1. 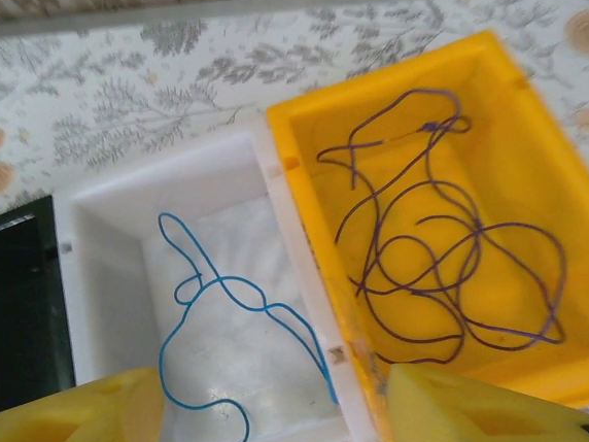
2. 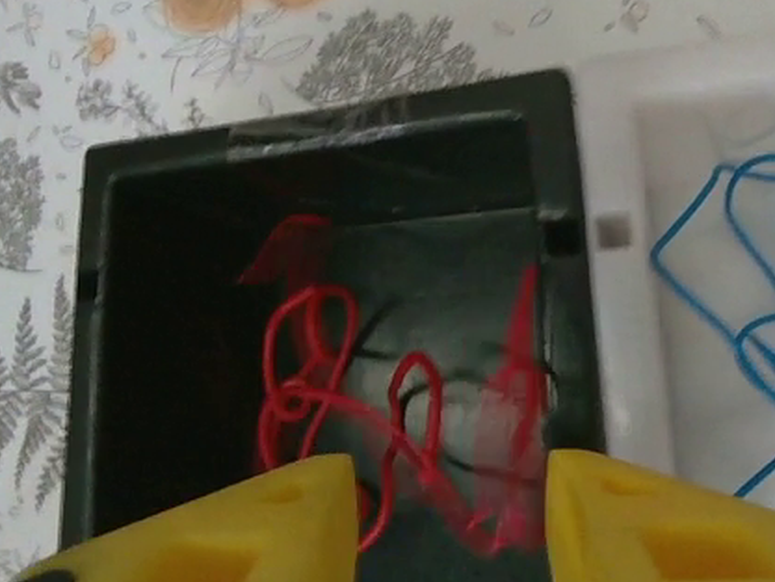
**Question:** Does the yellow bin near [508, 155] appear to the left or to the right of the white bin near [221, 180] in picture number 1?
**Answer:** right

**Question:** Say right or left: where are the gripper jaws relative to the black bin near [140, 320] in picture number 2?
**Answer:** right

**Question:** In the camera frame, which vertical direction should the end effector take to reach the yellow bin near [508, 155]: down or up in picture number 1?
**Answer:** up

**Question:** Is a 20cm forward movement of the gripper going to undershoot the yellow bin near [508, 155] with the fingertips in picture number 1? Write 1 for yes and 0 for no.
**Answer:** 0

